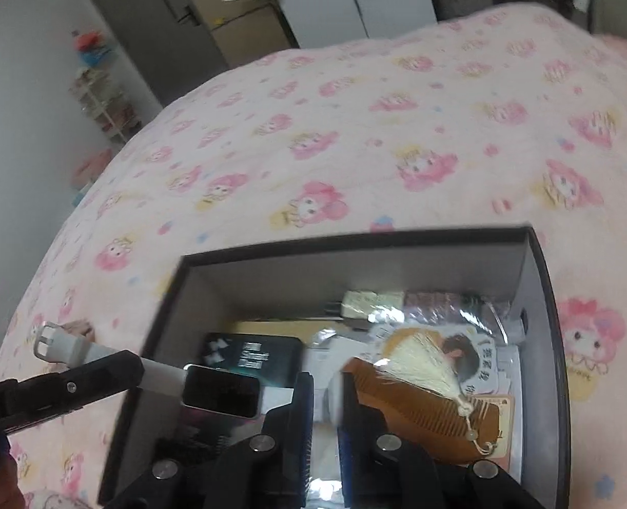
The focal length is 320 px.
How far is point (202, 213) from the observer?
495 millimetres

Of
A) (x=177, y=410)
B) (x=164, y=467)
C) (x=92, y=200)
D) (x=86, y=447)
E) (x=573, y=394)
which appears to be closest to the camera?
(x=164, y=467)

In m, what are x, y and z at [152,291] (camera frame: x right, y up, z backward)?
(-0.239, -0.048, -0.424)

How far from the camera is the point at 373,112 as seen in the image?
517 mm

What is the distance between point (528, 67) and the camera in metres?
0.45

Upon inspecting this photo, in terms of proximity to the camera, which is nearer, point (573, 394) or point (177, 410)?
point (573, 394)

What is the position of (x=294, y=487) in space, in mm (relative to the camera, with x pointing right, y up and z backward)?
(-5, -56, -61)

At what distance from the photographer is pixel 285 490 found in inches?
2.37

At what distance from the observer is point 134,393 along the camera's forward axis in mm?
208

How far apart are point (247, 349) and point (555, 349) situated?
0.784 ft

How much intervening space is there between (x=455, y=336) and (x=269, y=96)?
73.8 centimetres

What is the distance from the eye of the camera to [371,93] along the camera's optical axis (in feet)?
1.87

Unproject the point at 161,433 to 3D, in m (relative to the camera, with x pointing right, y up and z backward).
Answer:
(-0.136, -0.151, -0.221)

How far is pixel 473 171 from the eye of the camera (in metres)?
0.35

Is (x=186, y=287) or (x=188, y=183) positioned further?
(x=188, y=183)

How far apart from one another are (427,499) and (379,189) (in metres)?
0.36

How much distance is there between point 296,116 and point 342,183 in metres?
0.28

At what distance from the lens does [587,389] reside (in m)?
0.16

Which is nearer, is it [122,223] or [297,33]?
[122,223]

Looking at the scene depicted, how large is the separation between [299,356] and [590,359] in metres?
0.25

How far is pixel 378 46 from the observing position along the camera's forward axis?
2.429 ft

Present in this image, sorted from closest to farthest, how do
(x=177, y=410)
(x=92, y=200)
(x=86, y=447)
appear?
(x=177, y=410)
(x=86, y=447)
(x=92, y=200)

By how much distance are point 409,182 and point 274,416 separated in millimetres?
347
